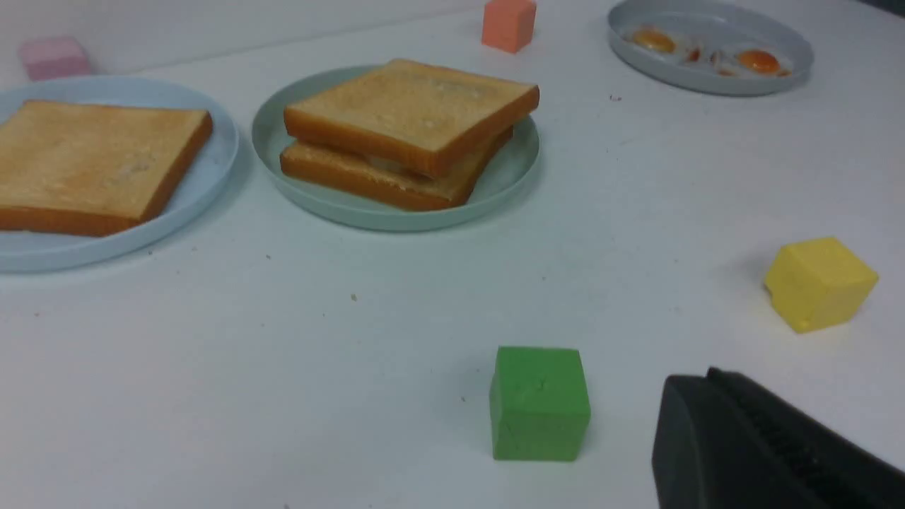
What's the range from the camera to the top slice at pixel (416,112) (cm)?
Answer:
37.4 centimetres
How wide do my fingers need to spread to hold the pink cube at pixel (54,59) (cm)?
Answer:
2.7 centimetres
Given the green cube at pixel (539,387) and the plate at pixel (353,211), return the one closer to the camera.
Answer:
the green cube
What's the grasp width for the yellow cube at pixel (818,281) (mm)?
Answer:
50 millimetres
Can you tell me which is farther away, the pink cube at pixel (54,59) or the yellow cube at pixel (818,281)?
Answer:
the pink cube
